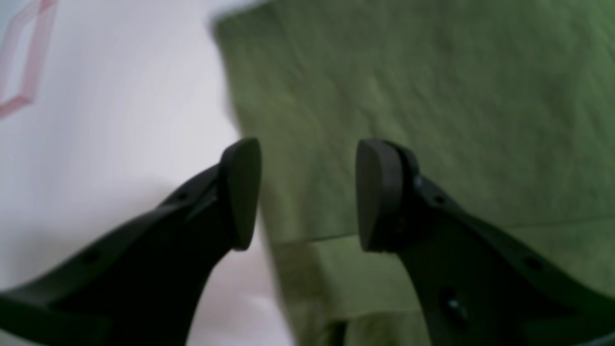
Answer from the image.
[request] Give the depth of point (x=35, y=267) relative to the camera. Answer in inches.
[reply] 8.6 inches
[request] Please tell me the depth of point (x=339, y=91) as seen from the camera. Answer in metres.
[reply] 0.192 metres
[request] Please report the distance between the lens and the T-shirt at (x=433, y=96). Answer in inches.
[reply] 7.0 inches
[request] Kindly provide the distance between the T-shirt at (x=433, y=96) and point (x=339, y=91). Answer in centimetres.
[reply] 6.5 centimetres
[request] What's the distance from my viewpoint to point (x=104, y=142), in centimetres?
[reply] 23.5 centimetres
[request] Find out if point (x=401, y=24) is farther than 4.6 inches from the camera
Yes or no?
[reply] Yes
